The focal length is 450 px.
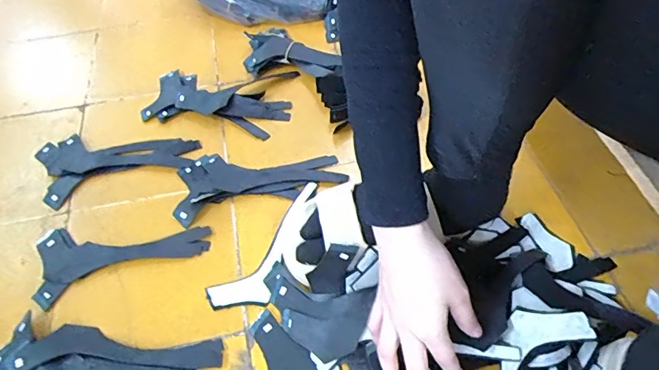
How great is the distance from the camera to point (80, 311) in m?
0.474

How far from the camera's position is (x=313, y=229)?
18.93 inches

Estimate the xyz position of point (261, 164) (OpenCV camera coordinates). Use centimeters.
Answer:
(-9.3, -2.8, 61.5)

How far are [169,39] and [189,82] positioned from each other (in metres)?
0.138

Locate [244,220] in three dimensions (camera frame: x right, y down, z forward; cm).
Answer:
(-10.3, 4.3, 54.7)

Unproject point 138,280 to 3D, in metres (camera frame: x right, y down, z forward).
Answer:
(-0.211, 0.105, 0.498)

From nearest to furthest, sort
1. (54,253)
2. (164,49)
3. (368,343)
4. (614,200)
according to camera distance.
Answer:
(368,343), (54,253), (614,200), (164,49)

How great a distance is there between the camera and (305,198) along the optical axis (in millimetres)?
565

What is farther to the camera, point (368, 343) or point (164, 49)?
point (164, 49)

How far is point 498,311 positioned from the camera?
427mm

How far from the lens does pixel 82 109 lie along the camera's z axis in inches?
26.36

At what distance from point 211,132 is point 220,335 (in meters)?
0.287

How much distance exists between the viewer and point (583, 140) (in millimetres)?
615

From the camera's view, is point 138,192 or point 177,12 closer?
point 138,192

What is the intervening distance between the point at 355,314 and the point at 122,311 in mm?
246

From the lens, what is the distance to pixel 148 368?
431 millimetres

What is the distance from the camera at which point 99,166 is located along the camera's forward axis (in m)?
0.596

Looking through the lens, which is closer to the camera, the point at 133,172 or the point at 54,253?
the point at 54,253

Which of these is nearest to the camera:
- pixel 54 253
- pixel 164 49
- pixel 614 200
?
pixel 54 253

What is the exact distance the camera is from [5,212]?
0.559 m

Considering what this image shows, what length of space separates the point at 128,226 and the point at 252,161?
0.578 ft

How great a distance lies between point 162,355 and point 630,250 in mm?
524

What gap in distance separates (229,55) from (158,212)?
0.310m
